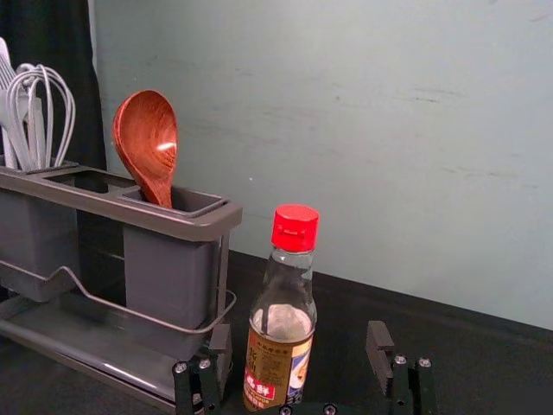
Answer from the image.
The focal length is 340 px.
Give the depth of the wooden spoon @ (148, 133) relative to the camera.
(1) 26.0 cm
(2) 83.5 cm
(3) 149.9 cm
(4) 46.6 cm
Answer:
(1) 26.0 cm
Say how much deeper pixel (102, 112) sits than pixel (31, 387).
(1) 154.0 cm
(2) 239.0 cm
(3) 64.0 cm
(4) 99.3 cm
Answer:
(3) 64.0 cm
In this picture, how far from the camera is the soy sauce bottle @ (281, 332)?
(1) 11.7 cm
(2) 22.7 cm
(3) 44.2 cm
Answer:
(2) 22.7 cm
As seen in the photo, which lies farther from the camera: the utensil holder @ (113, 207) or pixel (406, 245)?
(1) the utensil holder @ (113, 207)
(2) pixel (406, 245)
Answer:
(2) pixel (406, 245)
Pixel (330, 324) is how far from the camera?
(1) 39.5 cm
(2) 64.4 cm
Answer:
(1) 39.5 cm
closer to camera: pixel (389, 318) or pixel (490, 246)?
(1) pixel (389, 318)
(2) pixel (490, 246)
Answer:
(1) pixel (389, 318)
